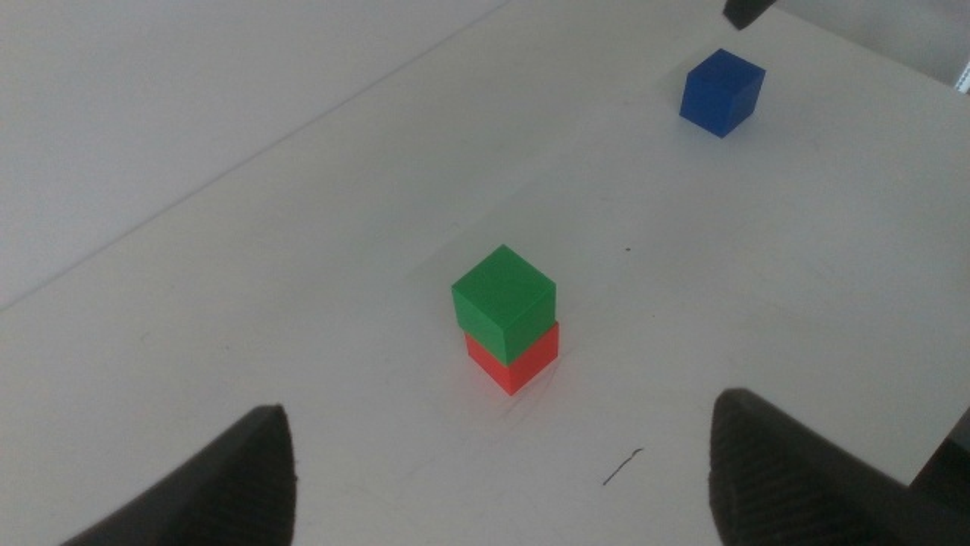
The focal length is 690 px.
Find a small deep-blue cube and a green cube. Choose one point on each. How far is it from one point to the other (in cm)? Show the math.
Small deep-blue cube: at (722, 88), depth ~ 63.4 cm
Green cube: at (503, 294), depth ~ 45.3 cm
Difference across the image ~ 27.6 cm
Depth difference = 63.4 - 45.3 = 18.1 cm
Total distance = sqrt(difference across the image**2 + depth difference**2) = sqrt(27.6**2 + 18.1**2) = 33.0 cm
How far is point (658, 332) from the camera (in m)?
0.544
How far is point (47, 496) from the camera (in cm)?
50.3
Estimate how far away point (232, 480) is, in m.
0.093
